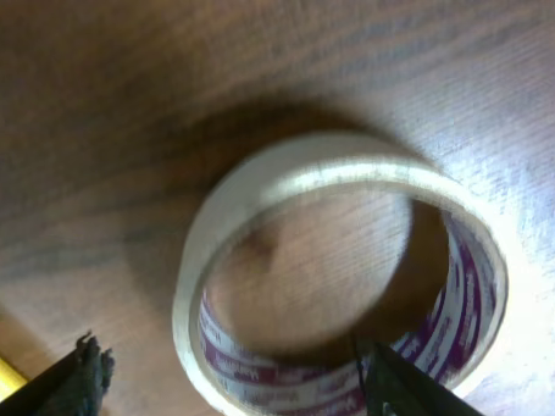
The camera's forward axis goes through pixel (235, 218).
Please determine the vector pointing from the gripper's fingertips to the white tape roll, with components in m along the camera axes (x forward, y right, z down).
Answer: (0.031, 0.017, 0.024)
